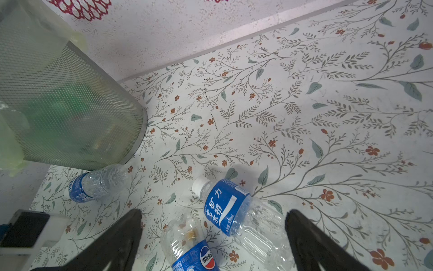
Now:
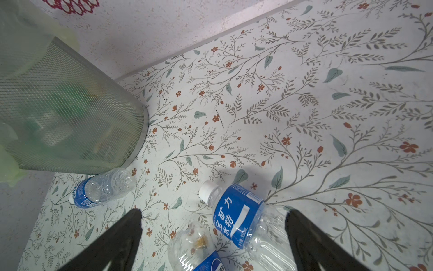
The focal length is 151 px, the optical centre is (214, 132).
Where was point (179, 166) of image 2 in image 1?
[174, 164]
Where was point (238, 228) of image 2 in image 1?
[226, 215]
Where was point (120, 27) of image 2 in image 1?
[125, 34]
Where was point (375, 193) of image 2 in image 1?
[345, 189]
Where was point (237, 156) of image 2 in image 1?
[228, 156]
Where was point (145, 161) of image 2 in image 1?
[142, 159]
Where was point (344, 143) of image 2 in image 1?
[321, 146]
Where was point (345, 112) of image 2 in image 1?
[323, 120]
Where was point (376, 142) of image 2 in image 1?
[347, 146]
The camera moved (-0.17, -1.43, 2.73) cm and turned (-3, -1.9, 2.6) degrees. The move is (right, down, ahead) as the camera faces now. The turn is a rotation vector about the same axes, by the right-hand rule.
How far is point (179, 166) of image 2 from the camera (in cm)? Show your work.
Match in image 1: (174, 164)
Lens distortion: small
With the camera's turn undone = (174, 164) rotated by (3, 1.9, -2.6) degrees = (181, 157)
Disparity in y = 157 − 166 = -9 px, too small to triangulate
Depth by eye ≈ 32.4 cm
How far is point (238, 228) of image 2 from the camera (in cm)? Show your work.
Match in image 1: (226, 215)
Lens distortion: small, but non-square pixels can throw off triangulation
Depth by eye ≈ 18.0 cm
